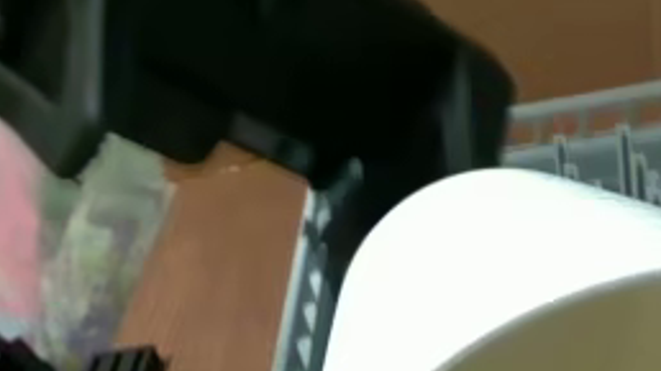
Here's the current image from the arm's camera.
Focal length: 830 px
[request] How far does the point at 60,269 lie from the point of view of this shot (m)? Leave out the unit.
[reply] 1.175
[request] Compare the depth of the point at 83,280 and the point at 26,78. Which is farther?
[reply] point at 83,280
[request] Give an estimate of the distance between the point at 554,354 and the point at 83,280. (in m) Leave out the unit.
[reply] 1.130
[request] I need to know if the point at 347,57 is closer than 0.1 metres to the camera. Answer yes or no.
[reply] No.
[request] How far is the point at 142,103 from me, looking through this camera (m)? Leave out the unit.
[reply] 0.211
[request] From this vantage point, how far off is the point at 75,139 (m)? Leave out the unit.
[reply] 0.139
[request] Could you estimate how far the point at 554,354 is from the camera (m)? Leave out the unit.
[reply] 0.125
